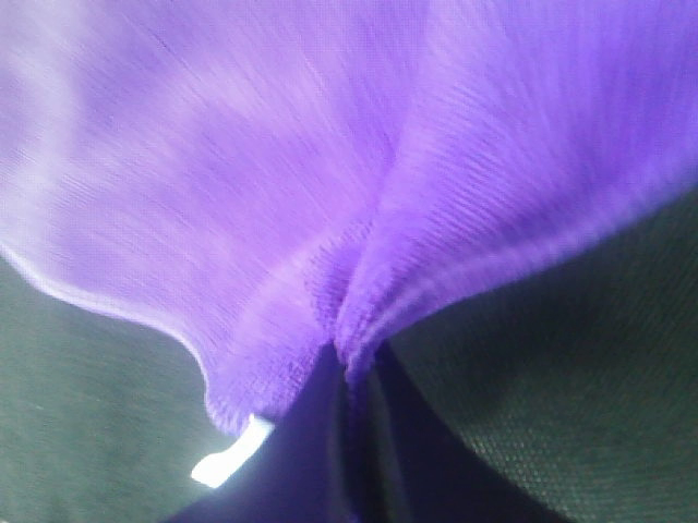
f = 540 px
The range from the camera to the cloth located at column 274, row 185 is 142 mm.
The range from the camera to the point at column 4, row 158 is 167 mm.
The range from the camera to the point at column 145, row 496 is 200 mm.
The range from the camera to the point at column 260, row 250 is 147 mm.
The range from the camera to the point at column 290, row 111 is 136 mm.
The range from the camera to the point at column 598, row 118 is 110 mm.
